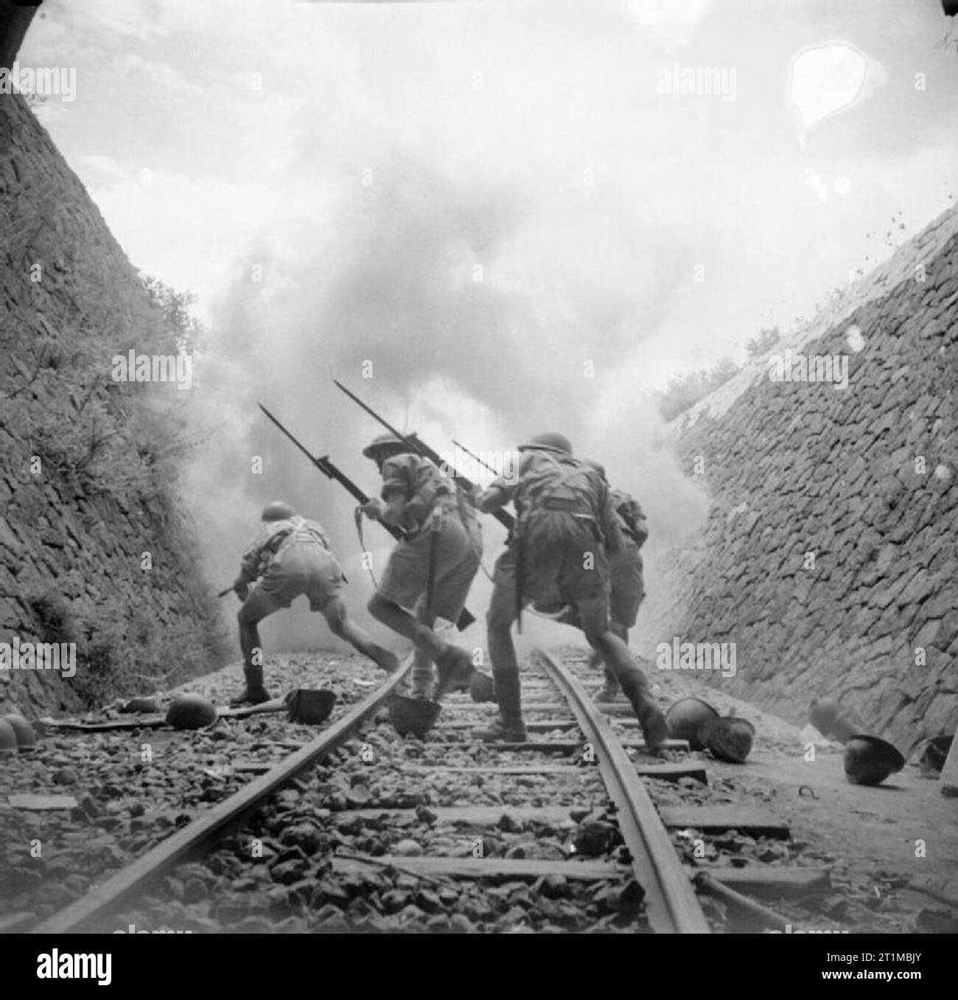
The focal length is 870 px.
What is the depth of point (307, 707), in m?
4.949
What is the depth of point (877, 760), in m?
4.230
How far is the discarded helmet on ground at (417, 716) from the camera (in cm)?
471.9
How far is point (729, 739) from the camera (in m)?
4.508
